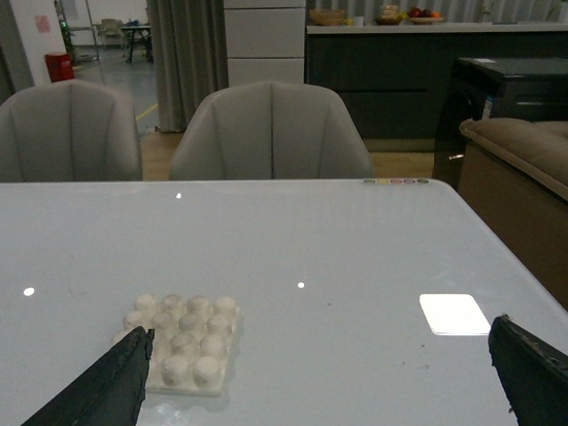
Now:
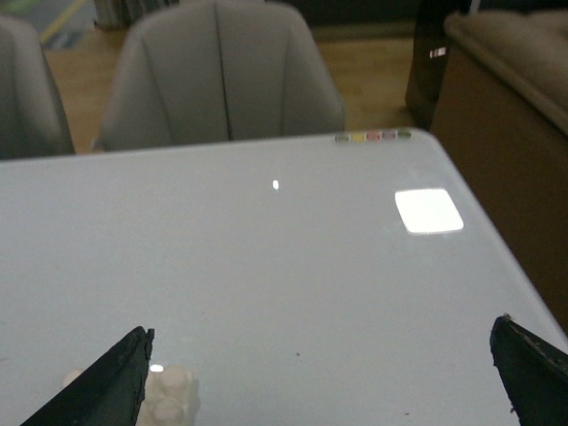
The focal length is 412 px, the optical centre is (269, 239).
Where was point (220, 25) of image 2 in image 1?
[273, 97]
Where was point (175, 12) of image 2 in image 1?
[240, 88]
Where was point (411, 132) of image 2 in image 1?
[429, 180]
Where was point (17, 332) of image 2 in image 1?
[95, 278]
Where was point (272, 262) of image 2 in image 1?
[308, 250]
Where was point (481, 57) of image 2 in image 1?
[493, 150]
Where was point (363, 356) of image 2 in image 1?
[385, 310]
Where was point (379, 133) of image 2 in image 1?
[402, 179]
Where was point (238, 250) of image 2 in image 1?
[280, 242]
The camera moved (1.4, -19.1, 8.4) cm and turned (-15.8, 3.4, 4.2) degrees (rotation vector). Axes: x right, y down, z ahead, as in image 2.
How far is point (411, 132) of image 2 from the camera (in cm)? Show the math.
Same point in image 1: (429, 180)
Lens distortion: small
Corrected for the turn = (429, 180) rotated by (15.8, -3.4, -4.2) degrees = (404, 47)
Shift in y = 47 − 132 = -85 px
Pixels from centre = 47 − 239 = -192 px
Depth = (focal length × move down − pixels from centre × move ahead) ÷ shift = (412 × (-19.1) − (-192) × 8.4) ÷ (-85) = (-7869.2 − (-1612.8)) ÷ (-85) = -6256.4 ÷ (-85) = 73.6 cm
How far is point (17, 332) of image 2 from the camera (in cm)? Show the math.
Same point in image 1: (95, 278)
Lens distortion: small
Corrected for the turn = (95, 278) rotated by (15.8, -3.4, -4.2) degrees = (63, 177)
Shift in y = 177 − 332 = -155 px
Pixels from centre = 177 − 239 = -62 px
Depth = (focal length × move down − pixels from centre × move ahead) ÷ shift = (412 × (-19.1) − (-62) × 8.4) ÷ (-155) = (-7869.2 − (-520.8)) ÷ (-155) = -7348.4 ÷ (-155) = 47.4 cm
